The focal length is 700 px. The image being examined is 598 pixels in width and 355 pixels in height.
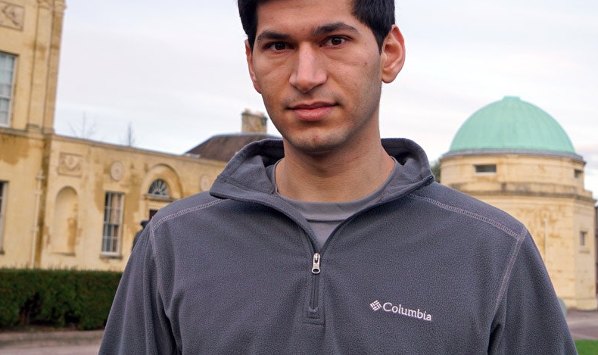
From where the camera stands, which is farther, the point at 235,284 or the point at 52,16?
the point at 52,16

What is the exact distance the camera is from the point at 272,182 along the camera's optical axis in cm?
206

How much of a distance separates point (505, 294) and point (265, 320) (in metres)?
0.61

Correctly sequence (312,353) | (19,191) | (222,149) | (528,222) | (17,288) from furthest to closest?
(222,149)
(528,222)
(19,191)
(17,288)
(312,353)

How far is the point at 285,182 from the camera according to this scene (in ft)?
6.77

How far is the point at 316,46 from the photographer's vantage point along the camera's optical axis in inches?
74.8

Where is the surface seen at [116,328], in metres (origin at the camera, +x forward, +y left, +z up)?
(1.97, 0.52, -0.44)

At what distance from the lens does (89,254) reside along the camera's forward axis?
27346 mm

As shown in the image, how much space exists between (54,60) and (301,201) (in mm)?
26718

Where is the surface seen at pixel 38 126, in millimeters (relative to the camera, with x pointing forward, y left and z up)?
(25813, 9876, 1955)

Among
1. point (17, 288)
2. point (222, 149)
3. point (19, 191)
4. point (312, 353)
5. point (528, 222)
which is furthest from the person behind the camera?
point (222, 149)

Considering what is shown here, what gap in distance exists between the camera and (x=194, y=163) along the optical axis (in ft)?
104

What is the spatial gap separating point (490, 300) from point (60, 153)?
26402 millimetres

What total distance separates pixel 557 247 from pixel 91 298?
29.9 m

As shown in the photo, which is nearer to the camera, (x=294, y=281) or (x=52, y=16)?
(x=294, y=281)

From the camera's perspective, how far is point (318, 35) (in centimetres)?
188

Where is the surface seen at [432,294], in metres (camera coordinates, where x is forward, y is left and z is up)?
(1.77, -0.32, -0.29)

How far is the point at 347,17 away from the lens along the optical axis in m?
1.90

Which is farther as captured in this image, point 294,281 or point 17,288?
point 17,288

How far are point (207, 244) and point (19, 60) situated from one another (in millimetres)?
26196

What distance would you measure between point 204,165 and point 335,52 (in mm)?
30407

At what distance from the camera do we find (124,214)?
2866cm

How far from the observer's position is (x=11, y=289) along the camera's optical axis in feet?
54.8
